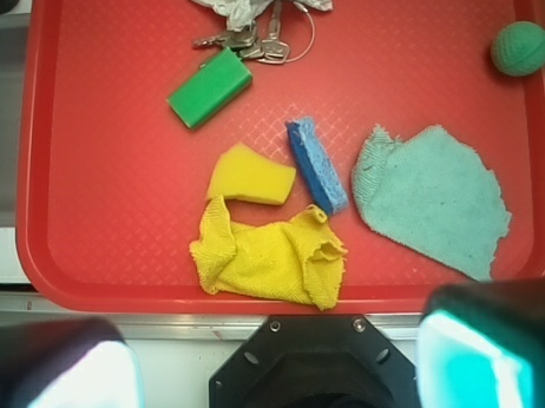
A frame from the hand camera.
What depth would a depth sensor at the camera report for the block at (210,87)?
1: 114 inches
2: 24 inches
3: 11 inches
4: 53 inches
3
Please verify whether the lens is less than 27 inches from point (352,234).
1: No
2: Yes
2
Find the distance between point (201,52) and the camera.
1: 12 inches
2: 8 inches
1
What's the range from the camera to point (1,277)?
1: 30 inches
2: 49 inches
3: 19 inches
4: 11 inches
4
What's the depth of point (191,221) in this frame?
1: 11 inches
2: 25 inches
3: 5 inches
1
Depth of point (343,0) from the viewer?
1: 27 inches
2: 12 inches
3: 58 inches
2
